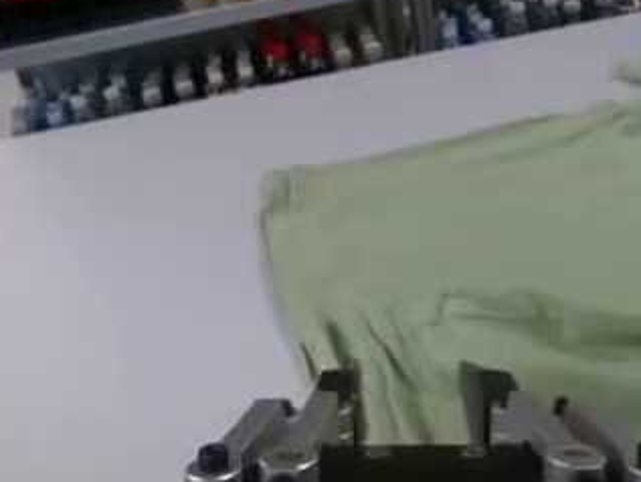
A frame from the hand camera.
- range delta the spot at column 318, row 17 minus the spot at column 375, row 294: 1.29 meters
- line length the spot at column 31, row 304 to the spot at column 375, row 294: 0.23 meters
- camera proximity the spot at column 629, row 347 vs the spot at column 31, row 304: the spot at column 629, row 347
- the spot at column 383, row 207 camera range: 0.45 meters
- the spot at column 344, row 221 z-depth: 0.44 meters
